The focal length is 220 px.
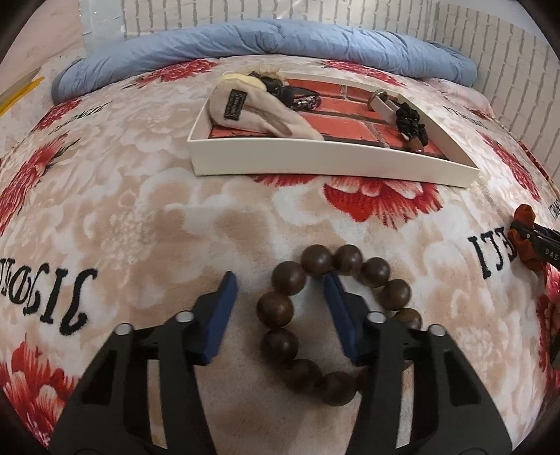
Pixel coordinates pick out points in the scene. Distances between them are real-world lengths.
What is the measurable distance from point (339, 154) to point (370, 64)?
76.9 centimetres

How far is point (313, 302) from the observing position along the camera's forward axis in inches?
4.58

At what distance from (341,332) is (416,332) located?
3.2 centimetres

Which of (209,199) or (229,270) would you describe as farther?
(209,199)

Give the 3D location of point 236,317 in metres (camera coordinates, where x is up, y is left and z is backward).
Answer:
(-0.052, 0.024, -0.108)

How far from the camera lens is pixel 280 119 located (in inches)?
7.70

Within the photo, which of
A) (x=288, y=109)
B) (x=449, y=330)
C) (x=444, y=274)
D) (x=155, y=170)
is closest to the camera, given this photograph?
(x=449, y=330)

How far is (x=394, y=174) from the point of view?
0.599 ft

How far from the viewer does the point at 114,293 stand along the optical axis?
4.09 inches

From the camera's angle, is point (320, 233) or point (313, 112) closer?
point (320, 233)

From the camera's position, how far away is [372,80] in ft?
1.389

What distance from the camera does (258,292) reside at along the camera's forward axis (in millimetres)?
118

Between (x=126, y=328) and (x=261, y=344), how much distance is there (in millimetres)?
63

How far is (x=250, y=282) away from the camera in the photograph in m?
0.122

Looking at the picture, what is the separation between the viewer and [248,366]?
9.1 centimetres

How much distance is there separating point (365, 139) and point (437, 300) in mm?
193

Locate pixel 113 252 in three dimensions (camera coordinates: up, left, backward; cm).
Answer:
(-2.2, 12.0, -12.2)
